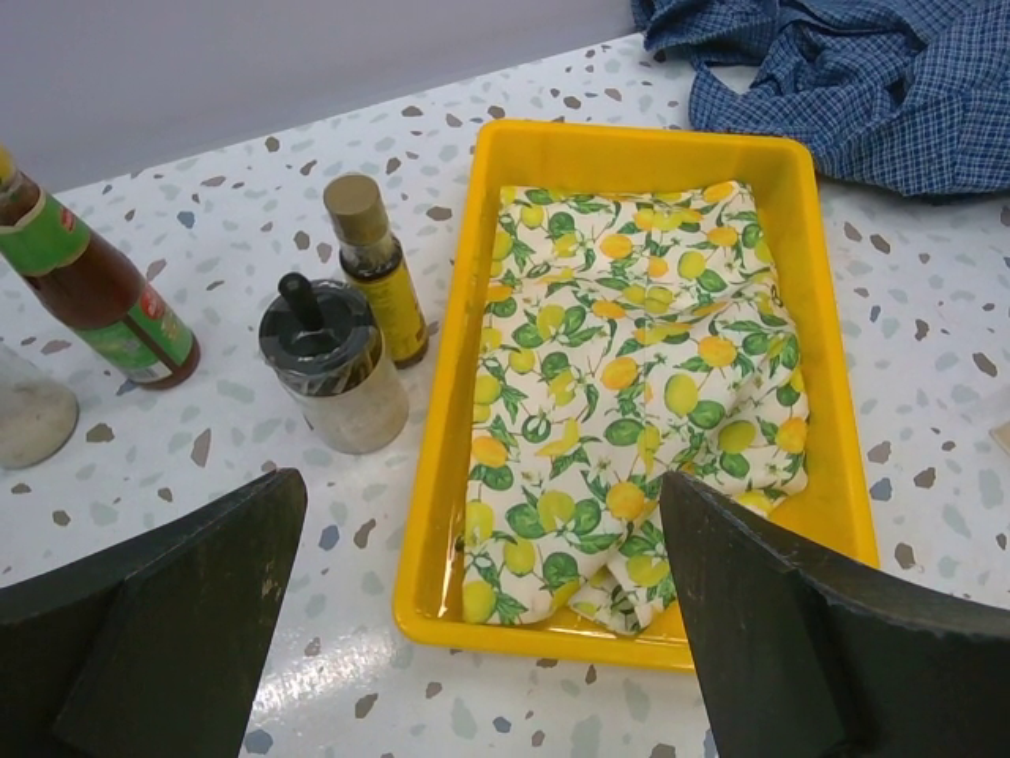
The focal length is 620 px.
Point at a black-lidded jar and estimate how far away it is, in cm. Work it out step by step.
Position in the image: (333, 363)
Endpoints: (288, 392), (379, 330)
Apparent span = √((379 − 288)² + (392 − 330)²) = 110 px
Actual span ≈ 5.9 cm
Distance = focal length × actual span / apparent span = 620 × 5.9 / 110 = 33.3 cm
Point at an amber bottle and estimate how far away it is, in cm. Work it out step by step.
Position in the image: (376, 269)
Endpoints: (352, 280), (404, 259)
Apparent span = √((404 − 352)² + (280 − 259)²) = 56 px
Actual span ≈ 3.2 cm
Distance = focal length × actual span / apparent span = 620 × 3.2 / 56 = 35.4 cm
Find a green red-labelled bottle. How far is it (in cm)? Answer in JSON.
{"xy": [95, 285], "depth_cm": 34.2}
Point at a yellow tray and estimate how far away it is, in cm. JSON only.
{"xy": [632, 150], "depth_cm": 46.9}
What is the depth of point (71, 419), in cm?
41.6
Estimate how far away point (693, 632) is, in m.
0.123
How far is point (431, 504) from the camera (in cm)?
33.1
